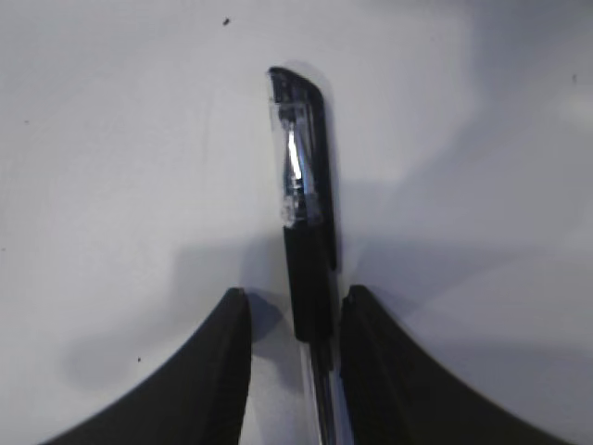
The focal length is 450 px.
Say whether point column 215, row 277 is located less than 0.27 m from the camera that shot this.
Yes
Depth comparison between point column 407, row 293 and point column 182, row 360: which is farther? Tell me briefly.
Farther: point column 407, row 293
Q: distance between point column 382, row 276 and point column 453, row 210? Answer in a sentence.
My estimate is 0.026 m.
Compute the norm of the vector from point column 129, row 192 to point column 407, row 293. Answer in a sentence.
It's about 0.080 m.
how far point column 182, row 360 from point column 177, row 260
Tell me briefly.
roughly 0.047 m
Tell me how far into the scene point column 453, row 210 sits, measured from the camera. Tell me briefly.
Around 0.120 m.
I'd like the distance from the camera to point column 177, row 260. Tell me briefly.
0.126 m or so.
